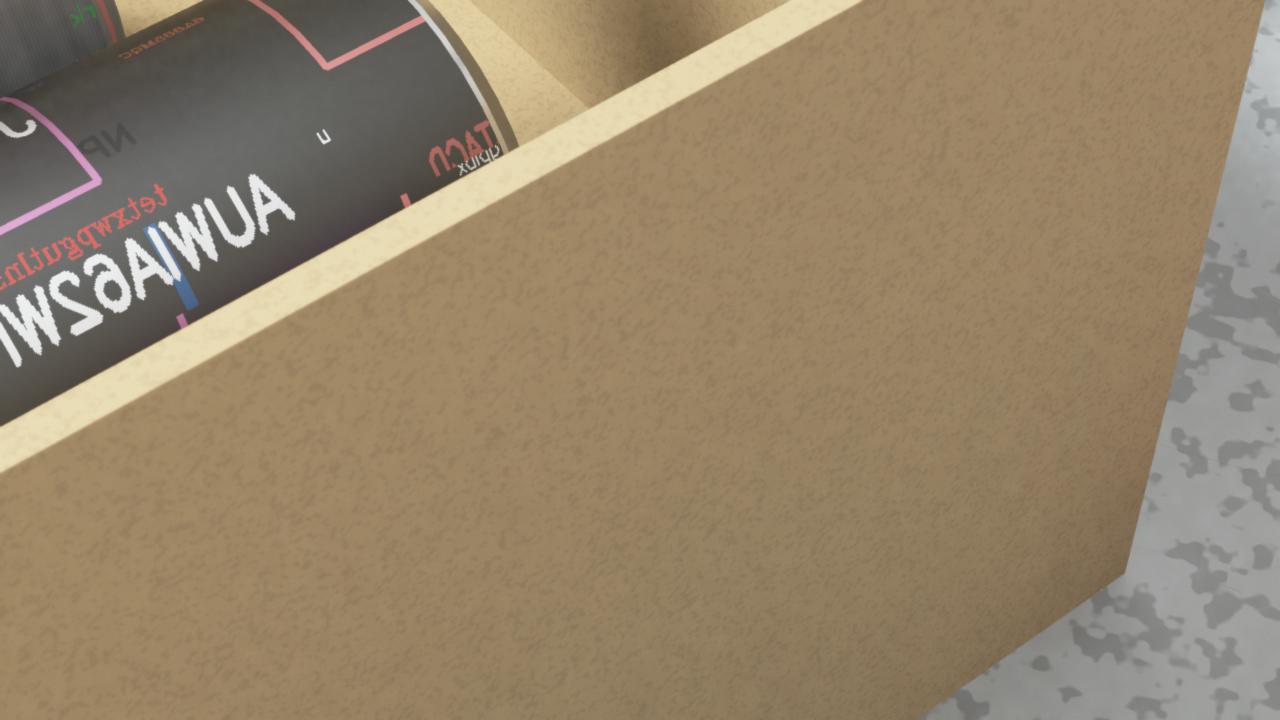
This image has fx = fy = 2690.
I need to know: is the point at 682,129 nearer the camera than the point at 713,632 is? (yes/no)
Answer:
yes
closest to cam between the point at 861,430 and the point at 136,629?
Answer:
point at 136,629
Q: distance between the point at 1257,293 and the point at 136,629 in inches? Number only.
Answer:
10.9
